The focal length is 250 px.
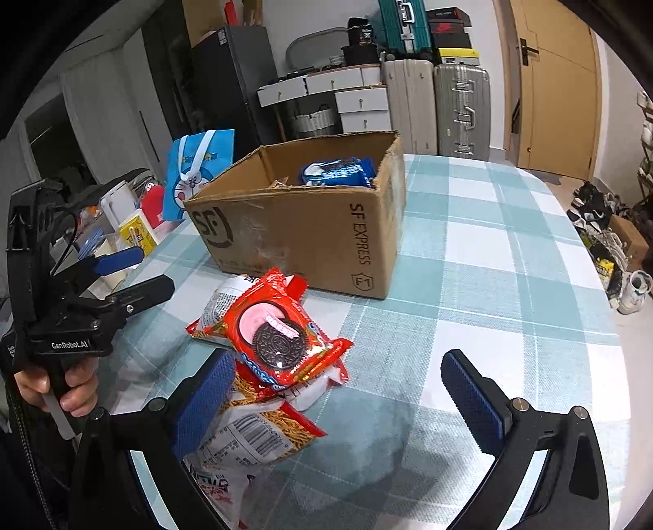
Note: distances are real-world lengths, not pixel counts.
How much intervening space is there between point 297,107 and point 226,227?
2.366m

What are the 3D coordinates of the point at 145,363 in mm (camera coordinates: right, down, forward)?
(-211, 89, 203)

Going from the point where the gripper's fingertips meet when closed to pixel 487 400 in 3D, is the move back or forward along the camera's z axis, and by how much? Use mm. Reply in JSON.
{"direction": "back", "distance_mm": 63}

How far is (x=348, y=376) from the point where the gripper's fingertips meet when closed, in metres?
0.052

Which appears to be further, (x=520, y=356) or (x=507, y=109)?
(x=507, y=109)

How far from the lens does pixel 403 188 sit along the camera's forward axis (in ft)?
0.832

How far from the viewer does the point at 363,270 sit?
7.61 inches

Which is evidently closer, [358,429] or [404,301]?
[358,429]

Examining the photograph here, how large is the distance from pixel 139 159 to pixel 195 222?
12.620ft

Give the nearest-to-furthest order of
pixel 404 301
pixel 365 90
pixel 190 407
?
pixel 190 407, pixel 404 301, pixel 365 90

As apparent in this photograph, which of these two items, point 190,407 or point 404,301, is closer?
point 190,407

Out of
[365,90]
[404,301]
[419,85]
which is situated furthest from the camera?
[365,90]

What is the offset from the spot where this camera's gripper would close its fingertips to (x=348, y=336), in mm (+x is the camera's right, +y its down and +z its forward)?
(7, 6, 65)

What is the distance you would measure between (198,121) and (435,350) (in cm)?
304.5

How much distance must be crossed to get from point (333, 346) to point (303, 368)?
0.069 ft

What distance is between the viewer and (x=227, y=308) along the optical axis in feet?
0.556

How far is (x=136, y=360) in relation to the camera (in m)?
0.208

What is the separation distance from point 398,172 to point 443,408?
20.2 cm

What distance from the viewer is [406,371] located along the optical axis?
0.541 ft

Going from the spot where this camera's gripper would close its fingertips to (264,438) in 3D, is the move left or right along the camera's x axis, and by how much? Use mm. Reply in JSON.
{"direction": "left", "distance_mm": 39}

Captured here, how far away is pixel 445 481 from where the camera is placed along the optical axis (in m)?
0.105

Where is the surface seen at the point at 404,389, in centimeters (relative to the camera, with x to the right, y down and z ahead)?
(4.5, 7.3, 15.6)

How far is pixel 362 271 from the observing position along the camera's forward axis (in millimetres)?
195

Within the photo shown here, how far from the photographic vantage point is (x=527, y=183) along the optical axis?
338 mm

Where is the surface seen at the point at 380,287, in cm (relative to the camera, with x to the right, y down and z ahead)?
(3.4, 0.4, 20.3)

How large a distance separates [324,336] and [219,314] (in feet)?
0.276

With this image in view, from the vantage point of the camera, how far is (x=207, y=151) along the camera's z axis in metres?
0.523
